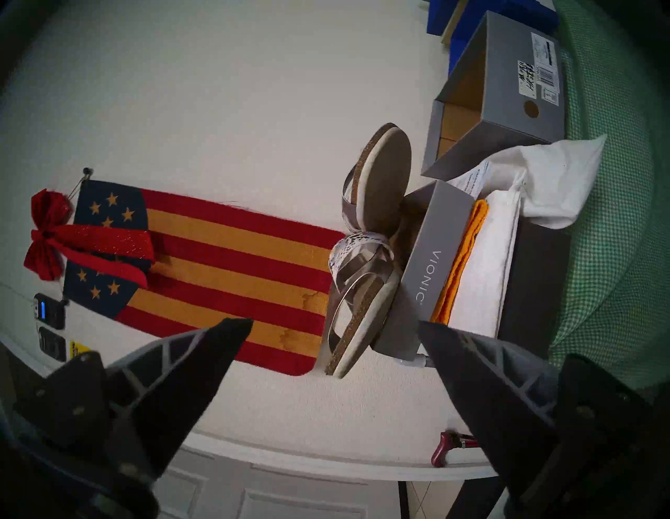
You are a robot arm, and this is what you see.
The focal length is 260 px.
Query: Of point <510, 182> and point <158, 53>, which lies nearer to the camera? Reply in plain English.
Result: Point <510, 182>, it seems.
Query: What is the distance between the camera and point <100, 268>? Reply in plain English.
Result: It's about 52.7 centimetres away.
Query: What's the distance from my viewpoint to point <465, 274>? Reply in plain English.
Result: 25.6 centimetres.
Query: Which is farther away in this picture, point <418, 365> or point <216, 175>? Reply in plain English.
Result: Point <216, 175>, by depth.
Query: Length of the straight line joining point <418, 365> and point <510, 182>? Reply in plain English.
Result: Around 23.4 centimetres, point to point.
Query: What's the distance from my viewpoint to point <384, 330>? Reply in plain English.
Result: I'd estimate 24.4 centimetres.
